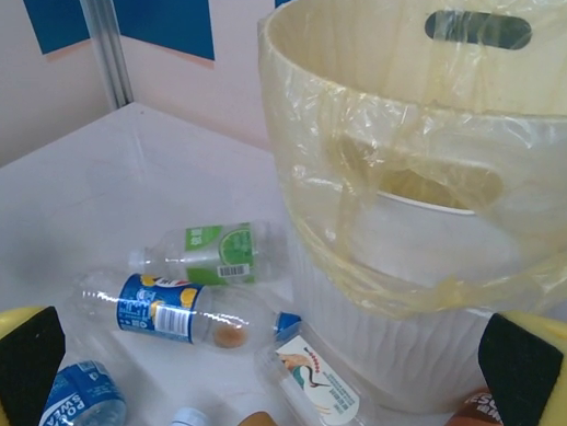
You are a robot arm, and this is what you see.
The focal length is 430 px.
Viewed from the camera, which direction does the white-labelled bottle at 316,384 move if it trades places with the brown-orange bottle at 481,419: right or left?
Right.
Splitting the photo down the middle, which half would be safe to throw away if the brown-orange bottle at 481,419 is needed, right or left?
Left.
